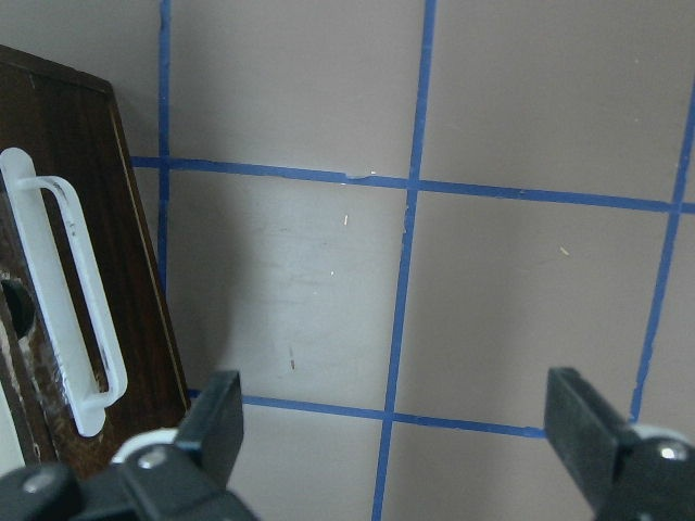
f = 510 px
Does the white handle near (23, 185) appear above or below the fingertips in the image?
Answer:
The white handle near (23, 185) appears above the fingertips in the image.
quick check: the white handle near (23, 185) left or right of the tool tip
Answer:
For the white handle near (23, 185), it's left.
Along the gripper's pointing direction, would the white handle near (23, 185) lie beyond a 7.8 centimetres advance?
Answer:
yes
